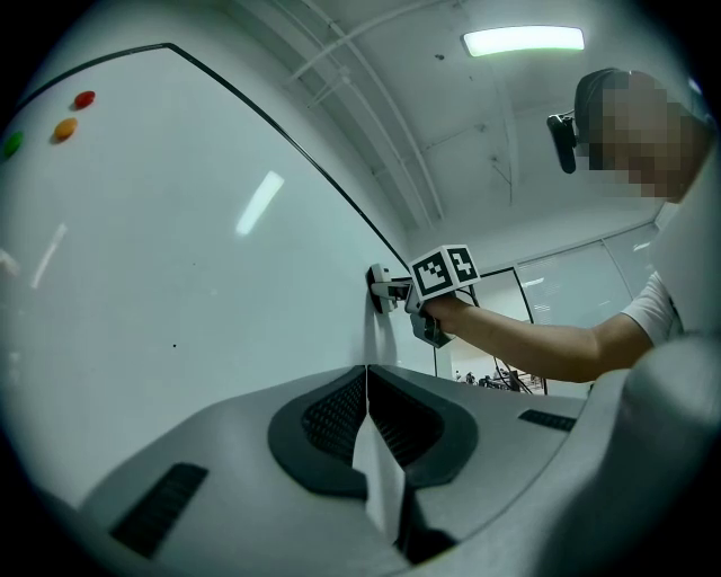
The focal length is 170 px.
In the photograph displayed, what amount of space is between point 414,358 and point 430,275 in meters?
0.344

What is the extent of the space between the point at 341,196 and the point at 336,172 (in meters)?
0.980

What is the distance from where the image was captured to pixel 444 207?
88.28 inches

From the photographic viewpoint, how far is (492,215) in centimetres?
185.2

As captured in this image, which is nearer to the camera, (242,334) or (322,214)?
(242,334)

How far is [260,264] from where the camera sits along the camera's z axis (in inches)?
7.20

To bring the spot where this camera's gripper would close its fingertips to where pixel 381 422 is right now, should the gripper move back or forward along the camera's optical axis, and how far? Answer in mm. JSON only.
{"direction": "back", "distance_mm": 23}

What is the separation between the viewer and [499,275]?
1.644m

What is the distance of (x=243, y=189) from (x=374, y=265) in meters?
0.277

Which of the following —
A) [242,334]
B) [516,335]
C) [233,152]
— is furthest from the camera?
[516,335]

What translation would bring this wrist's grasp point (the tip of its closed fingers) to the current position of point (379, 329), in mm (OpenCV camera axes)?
(28, 43, 249)

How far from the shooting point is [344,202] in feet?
1.235

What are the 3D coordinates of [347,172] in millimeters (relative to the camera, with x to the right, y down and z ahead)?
(-126, -944, 1282)

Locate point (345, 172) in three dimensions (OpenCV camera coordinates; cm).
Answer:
(-14.1, -92.2, 125.1)

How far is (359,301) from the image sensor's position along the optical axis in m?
0.328

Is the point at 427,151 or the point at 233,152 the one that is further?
the point at 427,151

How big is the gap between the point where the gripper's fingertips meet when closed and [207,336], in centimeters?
14.8

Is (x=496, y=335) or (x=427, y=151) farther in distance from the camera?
(x=427, y=151)

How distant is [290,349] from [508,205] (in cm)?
282.8

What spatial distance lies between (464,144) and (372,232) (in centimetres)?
211.4

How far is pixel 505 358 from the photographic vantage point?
208 mm

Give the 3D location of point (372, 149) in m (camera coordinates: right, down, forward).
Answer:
(0.109, -1.499, 1.588)

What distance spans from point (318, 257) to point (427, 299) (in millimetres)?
181

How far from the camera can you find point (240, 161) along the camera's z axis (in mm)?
177

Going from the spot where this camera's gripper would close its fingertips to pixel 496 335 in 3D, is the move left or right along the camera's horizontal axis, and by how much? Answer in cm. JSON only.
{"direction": "right", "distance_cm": 19.5}

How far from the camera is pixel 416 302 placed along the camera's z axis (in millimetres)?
267

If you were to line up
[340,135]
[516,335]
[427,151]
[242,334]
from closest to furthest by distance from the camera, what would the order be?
[242,334] → [516,335] → [340,135] → [427,151]
